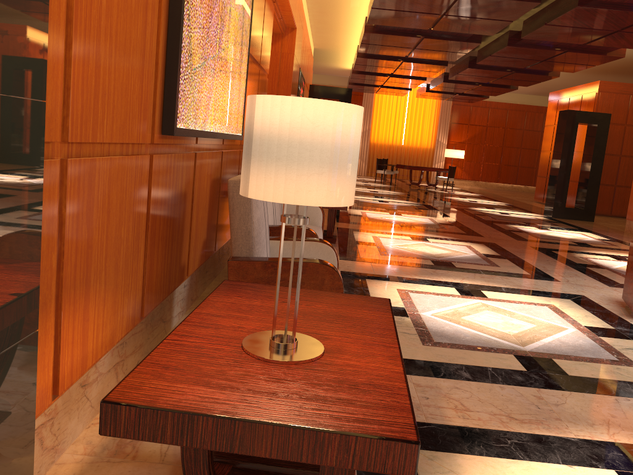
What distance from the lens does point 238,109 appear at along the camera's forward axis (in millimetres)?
4170

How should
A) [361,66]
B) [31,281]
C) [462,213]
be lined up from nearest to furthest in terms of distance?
1. [31,281]
2. [462,213]
3. [361,66]

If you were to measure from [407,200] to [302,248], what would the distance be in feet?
40.1

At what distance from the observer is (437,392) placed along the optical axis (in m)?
2.71

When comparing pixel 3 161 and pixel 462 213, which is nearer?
pixel 3 161

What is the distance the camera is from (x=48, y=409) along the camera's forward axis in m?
1.78

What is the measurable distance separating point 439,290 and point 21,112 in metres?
4.03

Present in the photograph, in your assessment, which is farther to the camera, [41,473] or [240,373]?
[41,473]

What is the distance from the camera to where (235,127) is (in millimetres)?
4114

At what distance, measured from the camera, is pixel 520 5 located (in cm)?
744

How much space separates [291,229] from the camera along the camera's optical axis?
3675mm

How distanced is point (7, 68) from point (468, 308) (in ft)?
12.3

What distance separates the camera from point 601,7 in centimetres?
721

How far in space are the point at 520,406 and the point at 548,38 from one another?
8084mm

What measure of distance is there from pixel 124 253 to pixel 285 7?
16.8 feet

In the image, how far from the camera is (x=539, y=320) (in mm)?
4169

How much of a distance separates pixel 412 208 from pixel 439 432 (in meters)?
9.58

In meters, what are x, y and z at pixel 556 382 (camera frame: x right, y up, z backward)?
(1.31, -0.91, -2.99)

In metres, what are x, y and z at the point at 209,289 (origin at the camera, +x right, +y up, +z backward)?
(-0.80, -0.56, -4.12)

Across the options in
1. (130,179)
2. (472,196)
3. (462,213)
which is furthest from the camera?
(472,196)

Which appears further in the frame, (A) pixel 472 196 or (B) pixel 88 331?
(A) pixel 472 196

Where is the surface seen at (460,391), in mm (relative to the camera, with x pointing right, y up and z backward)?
(722, -882, -2753)

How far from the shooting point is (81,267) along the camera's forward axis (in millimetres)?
1811
